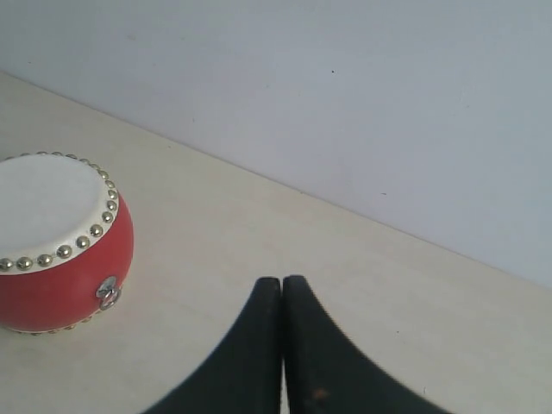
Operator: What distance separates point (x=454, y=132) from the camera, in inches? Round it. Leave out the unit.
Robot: 16
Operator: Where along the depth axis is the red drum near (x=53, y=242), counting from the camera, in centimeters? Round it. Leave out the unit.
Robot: 30
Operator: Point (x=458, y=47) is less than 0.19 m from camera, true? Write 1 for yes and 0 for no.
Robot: 0
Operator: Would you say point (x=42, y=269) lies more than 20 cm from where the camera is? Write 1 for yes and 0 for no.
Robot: 1
